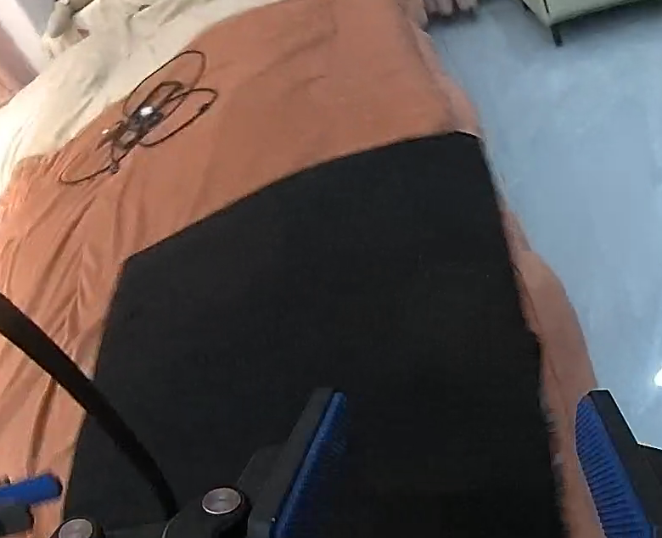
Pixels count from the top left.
point (272, 523) depth from viewpoint: 74 millimetres
viewer distance to point (619, 460): 77 millimetres
camera range to point (646, 529): 60 millimetres
estimated depth of point (290, 516): 78 millimetres
